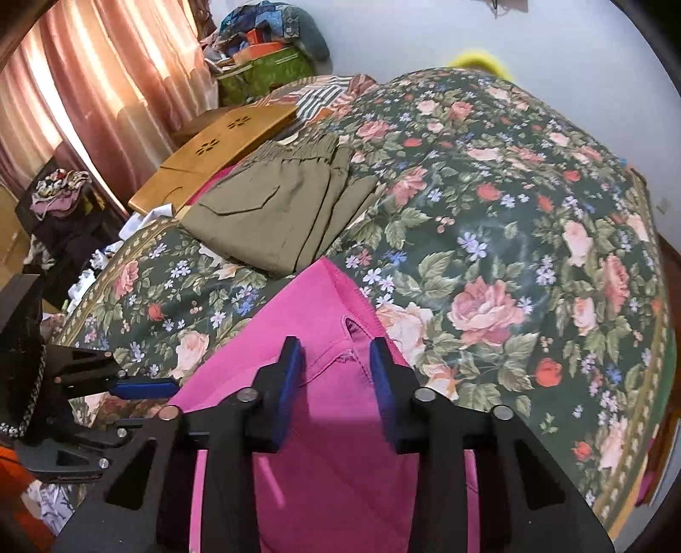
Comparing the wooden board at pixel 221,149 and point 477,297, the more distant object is the wooden board at pixel 221,149.
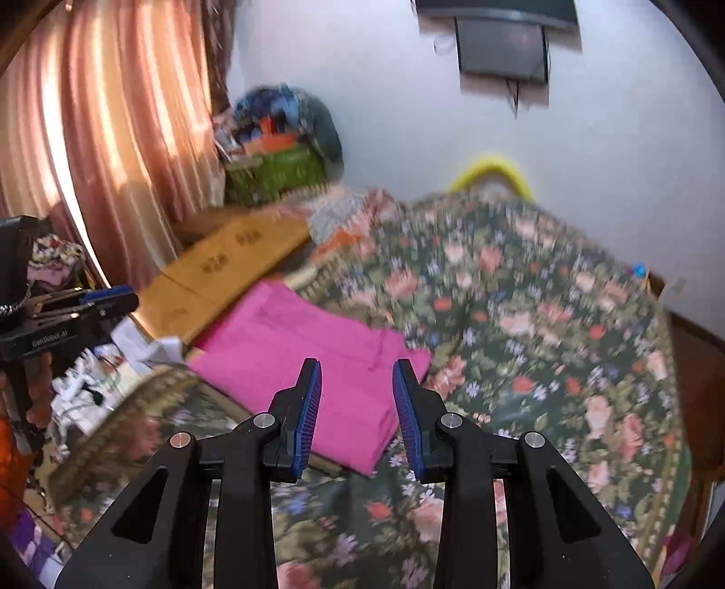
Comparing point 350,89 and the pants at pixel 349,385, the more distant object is point 350,89.
